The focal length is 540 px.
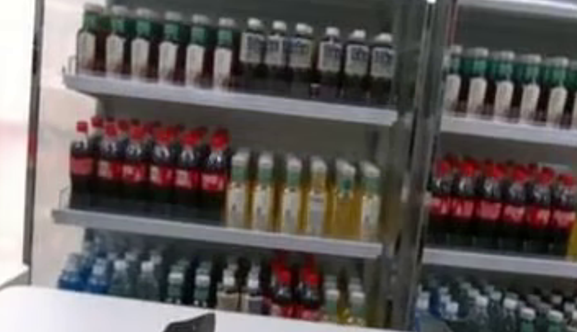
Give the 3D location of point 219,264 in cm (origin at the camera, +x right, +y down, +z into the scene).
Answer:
(-21.4, 30.4, 165.6)

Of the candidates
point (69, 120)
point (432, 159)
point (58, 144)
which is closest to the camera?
point (432, 159)

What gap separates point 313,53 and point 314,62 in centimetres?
2.7

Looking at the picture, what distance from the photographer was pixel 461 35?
67.29 inches

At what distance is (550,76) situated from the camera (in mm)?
1504

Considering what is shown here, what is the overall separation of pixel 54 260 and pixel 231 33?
3.227 ft

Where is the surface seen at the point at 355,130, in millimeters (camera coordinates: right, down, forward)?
(217, -115, 1771)

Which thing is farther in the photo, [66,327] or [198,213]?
[198,213]

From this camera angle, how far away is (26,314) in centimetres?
56.3

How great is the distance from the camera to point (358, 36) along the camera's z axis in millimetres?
1505

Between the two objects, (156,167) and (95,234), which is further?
(95,234)

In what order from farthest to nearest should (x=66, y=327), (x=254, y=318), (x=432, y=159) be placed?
(x=432, y=159) → (x=254, y=318) → (x=66, y=327)

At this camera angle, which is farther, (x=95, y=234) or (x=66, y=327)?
(x=95, y=234)

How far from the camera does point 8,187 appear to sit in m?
2.179

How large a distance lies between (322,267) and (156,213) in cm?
53.2

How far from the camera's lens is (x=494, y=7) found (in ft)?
4.913

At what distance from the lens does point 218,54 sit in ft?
4.804

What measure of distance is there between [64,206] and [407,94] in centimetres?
97.2

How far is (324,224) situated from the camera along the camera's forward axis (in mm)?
1484

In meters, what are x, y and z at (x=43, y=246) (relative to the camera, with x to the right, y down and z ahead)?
(-0.827, 0.270, 1.790)

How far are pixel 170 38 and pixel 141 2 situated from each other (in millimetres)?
389

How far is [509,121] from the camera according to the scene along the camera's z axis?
1.495 metres

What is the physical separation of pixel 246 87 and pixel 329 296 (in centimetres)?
61.7
